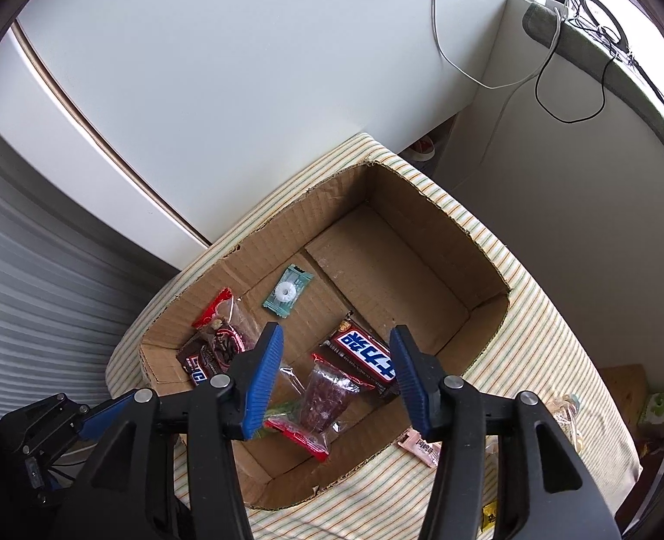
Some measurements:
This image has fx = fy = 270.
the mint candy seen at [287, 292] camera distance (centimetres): 22.9
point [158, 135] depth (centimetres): 13.6
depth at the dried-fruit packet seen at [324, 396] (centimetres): 17.5
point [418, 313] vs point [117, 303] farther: point [117, 303]
